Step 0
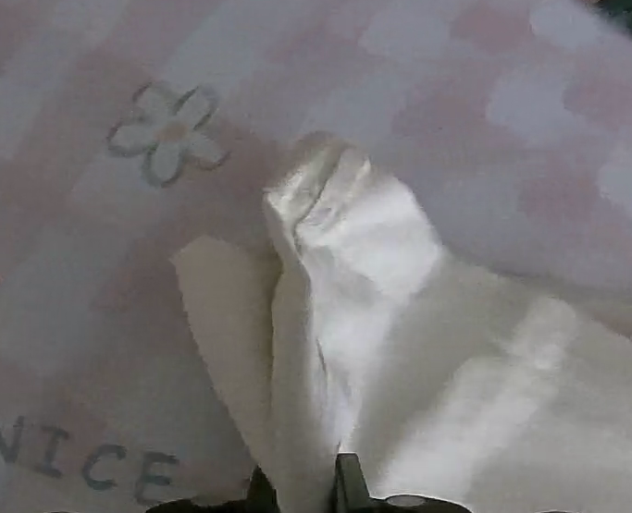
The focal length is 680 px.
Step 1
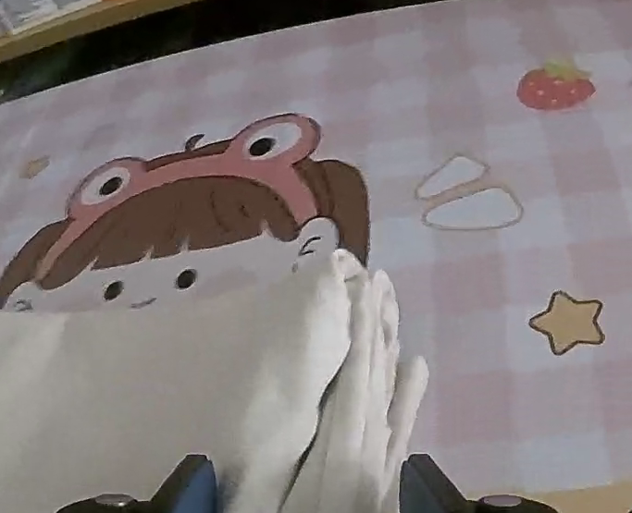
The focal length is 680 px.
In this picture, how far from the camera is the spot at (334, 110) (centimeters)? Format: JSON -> {"estimate_cm": 34.3}
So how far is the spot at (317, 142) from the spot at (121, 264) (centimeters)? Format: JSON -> {"estimate_cm": 10.8}
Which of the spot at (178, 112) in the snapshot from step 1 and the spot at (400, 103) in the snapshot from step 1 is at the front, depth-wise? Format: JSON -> {"estimate": "spot at (400, 103) in the snapshot from step 1"}
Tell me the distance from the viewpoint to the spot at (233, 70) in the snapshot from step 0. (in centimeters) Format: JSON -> {"estimate_cm": 23.4}
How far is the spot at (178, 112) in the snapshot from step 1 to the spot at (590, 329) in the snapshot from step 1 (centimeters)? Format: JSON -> {"estimate_cm": 26.7}
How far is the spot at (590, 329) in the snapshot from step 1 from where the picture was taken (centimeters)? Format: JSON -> {"estimate_cm": 21.4}
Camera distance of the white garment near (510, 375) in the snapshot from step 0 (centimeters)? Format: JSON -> {"estimate_cm": 19.7}
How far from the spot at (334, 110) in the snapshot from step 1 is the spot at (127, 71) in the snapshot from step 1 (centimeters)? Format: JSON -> {"estimate_cm": 18.6}
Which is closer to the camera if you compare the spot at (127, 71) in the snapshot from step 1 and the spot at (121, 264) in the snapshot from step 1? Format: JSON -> {"estimate": "spot at (121, 264) in the snapshot from step 1"}
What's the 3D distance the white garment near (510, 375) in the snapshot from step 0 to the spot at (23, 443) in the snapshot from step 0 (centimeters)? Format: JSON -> {"estimate_cm": 14.7}
